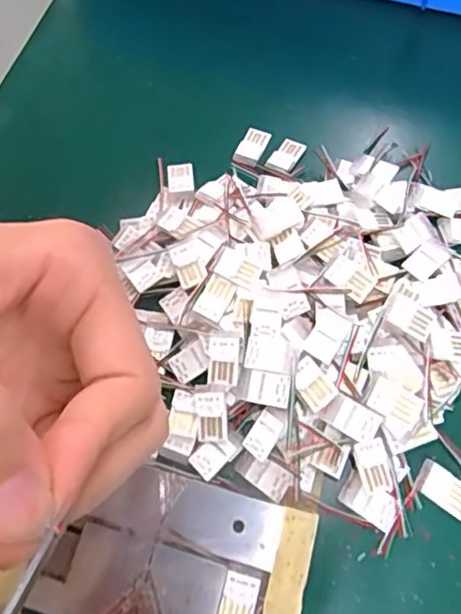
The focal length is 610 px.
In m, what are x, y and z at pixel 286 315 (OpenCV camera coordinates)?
(0.021, 0.002, 0.231)

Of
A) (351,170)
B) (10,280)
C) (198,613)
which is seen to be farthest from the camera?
(351,170)

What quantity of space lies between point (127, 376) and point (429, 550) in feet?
0.419

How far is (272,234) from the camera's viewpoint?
0.239 meters

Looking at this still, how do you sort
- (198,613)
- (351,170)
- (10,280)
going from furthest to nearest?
(351,170), (198,613), (10,280)

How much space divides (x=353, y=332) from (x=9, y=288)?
0.404 ft

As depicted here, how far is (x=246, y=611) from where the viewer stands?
0.699 ft

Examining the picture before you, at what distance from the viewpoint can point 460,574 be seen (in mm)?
221

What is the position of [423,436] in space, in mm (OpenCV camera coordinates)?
(70, 44, 227)

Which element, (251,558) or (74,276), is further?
(251,558)

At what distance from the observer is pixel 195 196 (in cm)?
26.5

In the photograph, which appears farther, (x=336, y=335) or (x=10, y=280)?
(x=336, y=335)

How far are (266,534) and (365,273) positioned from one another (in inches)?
3.79

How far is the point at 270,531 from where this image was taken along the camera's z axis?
21.9 cm

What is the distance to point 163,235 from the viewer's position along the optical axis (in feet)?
0.847

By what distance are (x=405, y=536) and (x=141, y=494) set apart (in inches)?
3.63

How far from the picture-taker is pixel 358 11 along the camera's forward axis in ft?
1.000

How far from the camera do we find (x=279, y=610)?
0.211 meters

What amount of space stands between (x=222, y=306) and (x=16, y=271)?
0.293 feet

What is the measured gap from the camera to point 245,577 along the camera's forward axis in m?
0.216

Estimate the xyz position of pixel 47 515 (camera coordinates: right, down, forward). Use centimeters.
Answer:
(-4.0, 4.4, 14.5)

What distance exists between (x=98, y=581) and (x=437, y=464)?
0.401 ft

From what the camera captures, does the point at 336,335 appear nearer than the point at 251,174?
Yes
